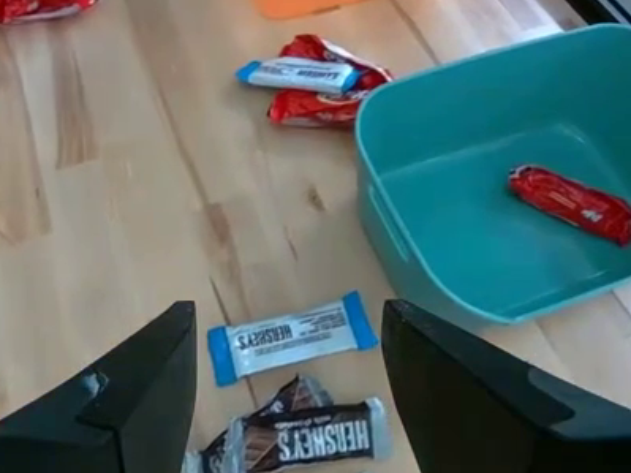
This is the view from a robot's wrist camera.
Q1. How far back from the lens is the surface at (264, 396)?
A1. roughly 28.8 cm

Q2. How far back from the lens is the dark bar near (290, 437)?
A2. roughly 26.1 cm

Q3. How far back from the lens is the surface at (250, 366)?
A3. roughly 28.5 cm

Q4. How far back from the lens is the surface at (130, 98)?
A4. roughly 37.4 cm

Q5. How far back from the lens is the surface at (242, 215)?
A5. roughly 33.8 cm

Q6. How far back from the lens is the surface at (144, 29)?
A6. roughly 40.7 cm

